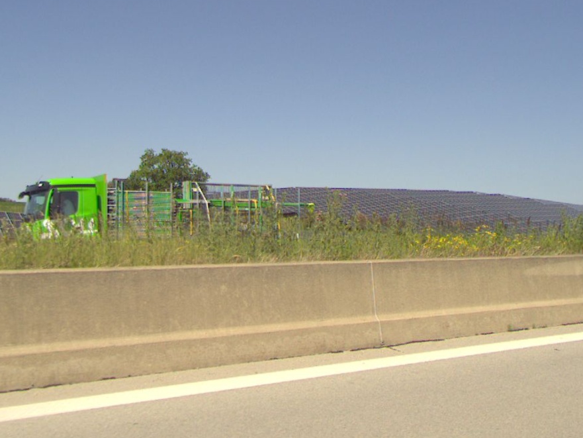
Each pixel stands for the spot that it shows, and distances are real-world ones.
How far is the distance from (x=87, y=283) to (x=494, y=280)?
559 cm

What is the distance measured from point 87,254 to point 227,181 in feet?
56.5

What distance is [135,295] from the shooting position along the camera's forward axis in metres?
5.90

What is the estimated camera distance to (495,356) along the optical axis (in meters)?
6.88

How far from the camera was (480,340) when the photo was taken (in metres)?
7.71

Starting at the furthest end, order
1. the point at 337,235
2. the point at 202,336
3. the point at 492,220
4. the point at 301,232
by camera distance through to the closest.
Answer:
the point at 492,220
the point at 337,235
the point at 301,232
the point at 202,336

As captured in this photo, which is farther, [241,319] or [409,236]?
[409,236]

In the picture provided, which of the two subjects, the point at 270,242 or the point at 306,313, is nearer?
the point at 306,313

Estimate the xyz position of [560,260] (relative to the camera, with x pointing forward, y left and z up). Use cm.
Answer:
(988, -383, -56)

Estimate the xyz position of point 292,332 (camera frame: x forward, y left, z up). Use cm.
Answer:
(684, 1, -114)

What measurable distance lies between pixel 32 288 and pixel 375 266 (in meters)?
3.93

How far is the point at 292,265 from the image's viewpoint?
275 inches

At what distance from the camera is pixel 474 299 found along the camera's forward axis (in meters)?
8.69

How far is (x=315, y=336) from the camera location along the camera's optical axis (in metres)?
6.99

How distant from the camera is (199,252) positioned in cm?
691

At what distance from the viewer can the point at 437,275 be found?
830cm

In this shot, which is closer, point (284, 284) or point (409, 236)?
point (284, 284)

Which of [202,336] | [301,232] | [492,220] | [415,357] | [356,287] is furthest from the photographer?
[492,220]

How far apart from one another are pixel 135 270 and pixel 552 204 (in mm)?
9433

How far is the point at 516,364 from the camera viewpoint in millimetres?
6615

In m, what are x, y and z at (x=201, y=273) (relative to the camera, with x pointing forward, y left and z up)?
(6.32, 0.89, -0.52)

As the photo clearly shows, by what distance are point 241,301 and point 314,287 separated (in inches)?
37.9

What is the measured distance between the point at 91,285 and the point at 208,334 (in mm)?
1263
